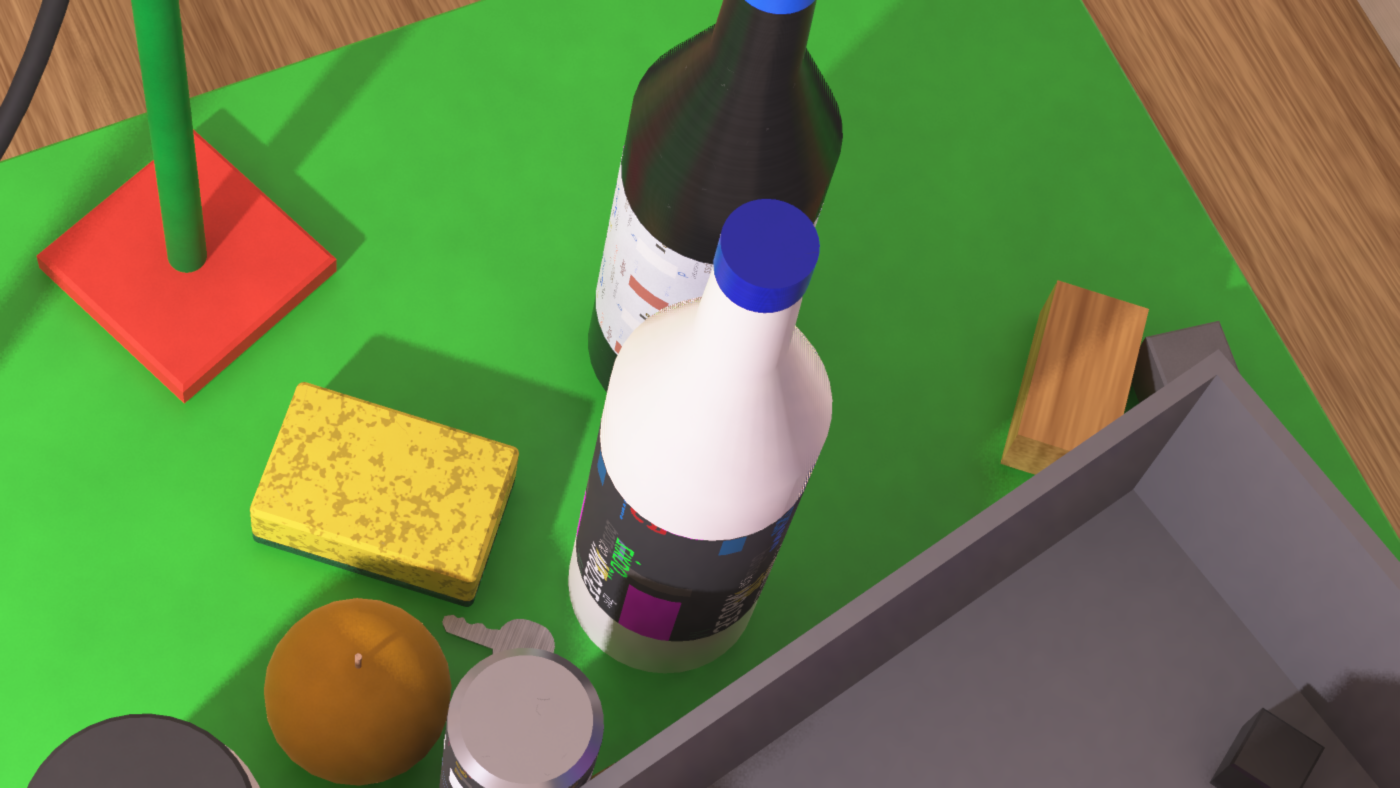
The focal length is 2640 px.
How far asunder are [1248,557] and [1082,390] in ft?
0.316

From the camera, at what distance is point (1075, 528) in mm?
1084

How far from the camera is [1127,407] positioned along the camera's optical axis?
1118 mm

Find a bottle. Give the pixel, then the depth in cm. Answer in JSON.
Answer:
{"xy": [703, 453], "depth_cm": 86.3}

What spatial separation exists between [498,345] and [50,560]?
200mm

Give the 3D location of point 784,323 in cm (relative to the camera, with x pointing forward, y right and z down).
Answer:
(81.2, 2.6, -2.2)

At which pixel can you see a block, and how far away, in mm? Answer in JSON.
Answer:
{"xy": [1073, 375], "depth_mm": 1083}

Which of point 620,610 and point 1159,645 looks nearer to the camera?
point 620,610

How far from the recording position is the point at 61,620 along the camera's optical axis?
1026 mm

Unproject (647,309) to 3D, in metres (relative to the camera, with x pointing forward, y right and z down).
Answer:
(1.003, -0.020, -0.032)

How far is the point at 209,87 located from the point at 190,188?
39.98 inches

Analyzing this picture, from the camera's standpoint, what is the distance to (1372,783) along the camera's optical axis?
1057 mm

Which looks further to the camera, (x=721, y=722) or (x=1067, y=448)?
(x=1067, y=448)

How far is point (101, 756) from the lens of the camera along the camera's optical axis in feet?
2.922

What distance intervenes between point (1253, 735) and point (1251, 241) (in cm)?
107.9

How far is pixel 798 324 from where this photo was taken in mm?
1115

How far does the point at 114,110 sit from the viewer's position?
1.984 metres

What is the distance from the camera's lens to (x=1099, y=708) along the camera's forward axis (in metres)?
1.056

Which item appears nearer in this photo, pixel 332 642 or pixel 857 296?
pixel 332 642
